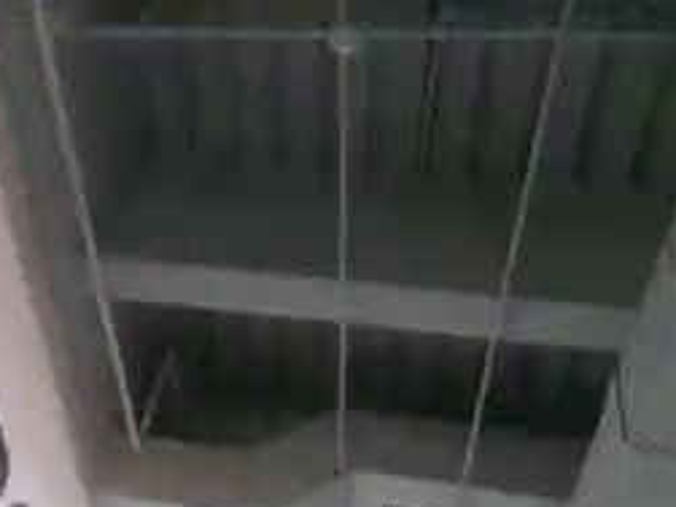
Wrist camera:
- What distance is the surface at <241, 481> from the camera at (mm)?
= 121
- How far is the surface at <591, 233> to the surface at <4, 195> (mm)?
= 69
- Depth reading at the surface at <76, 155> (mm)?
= 94
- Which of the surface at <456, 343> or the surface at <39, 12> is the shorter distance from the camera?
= surface at <39, 12>
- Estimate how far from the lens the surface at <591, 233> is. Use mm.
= 113
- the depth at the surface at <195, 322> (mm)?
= 135
